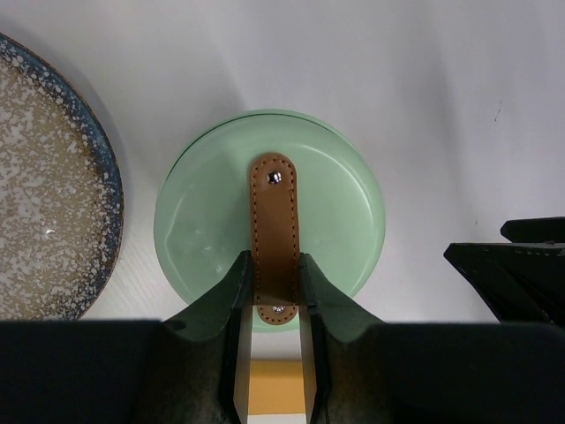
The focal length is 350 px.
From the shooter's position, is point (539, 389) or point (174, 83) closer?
point (539, 389)

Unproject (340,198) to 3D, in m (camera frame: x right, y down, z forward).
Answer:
(0.025, -0.007, 0.151)

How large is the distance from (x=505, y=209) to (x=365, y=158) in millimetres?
206

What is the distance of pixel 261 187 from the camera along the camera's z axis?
0.137 metres

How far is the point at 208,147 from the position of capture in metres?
0.140

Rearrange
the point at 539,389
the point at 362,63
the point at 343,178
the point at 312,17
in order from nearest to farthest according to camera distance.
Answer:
the point at 539,389 < the point at 343,178 < the point at 312,17 < the point at 362,63

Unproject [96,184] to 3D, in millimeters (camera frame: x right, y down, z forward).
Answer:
(-154, -25, 281)

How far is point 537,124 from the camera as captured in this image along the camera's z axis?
407 millimetres

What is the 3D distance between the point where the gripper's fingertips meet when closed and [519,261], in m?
0.149

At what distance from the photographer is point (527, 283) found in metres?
0.200

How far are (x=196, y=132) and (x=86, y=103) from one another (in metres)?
0.086

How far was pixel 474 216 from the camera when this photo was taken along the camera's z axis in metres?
0.408

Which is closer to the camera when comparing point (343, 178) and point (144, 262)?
point (343, 178)

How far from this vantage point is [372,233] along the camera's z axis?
160mm

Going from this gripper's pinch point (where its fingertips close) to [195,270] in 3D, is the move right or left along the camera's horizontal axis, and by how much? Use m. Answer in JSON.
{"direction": "left", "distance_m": 0.039}

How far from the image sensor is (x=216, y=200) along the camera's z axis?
14.7 cm

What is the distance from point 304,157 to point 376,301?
11.69 inches

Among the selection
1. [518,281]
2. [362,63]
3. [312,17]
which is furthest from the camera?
[362,63]

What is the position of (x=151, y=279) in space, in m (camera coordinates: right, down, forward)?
(-0.123, 0.060, 0.319)

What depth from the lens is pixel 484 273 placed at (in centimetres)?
21.8

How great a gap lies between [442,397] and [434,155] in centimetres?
38.6

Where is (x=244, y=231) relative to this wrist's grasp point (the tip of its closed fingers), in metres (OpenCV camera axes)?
(-0.016, -0.012, 0.003)

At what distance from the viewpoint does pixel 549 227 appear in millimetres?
260

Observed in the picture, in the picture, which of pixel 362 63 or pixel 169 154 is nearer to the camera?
pixel 169 154

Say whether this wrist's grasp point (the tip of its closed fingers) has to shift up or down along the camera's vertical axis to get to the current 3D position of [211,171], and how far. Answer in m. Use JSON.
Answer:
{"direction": "up", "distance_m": 0.037}

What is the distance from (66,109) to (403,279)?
0.369 metres

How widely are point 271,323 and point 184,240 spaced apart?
2.11 inches
